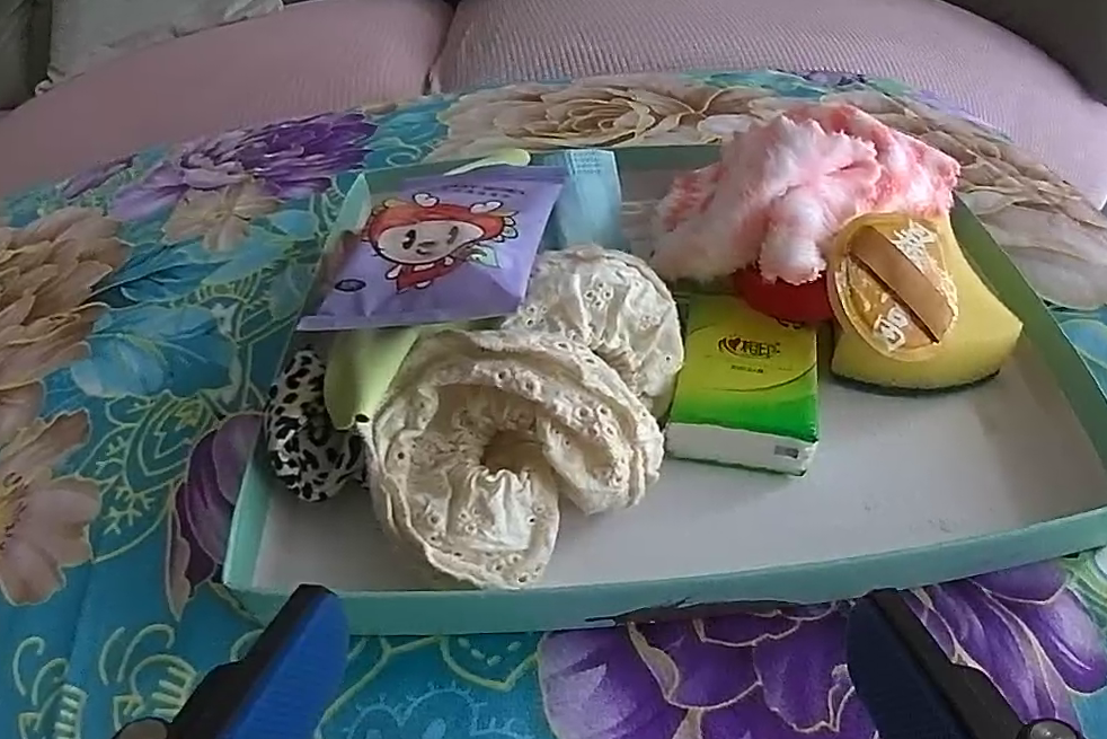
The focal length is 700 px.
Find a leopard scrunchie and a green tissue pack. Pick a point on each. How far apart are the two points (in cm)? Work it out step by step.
Leopard scrunchie: at (309, 433), depth ≈ 19.9 cm
Green tissue pack: at (749, 394), depth ≈ 21.6 cm
Difference in the image plane ≈ 13.6 cm
Depth difference = 21.6 − 19.9 = 1.7 cm
Total distance = √(difference in the image plane² + depth difference²) = √(13.6² + 1.7²) = 13.7 cm
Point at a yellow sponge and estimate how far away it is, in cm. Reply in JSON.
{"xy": [918, 309], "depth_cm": 20.5}
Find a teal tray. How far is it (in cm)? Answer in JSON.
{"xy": [1087, 394], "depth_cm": 21.1}
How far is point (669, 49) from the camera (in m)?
0.563
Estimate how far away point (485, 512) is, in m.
0.178
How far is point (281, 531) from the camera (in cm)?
20.5
